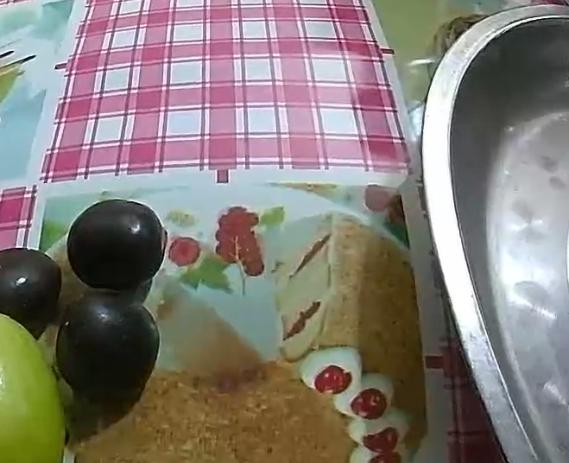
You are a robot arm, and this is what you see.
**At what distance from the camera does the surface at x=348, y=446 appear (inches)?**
about 4.8 inches

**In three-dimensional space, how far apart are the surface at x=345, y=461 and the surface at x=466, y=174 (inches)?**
about 3.4 inches

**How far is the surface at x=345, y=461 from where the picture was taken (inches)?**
about 4.8 inches

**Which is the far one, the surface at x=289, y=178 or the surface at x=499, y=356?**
the surface at x=289, y=178

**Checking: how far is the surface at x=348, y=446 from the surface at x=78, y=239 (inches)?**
about 3.4 inches

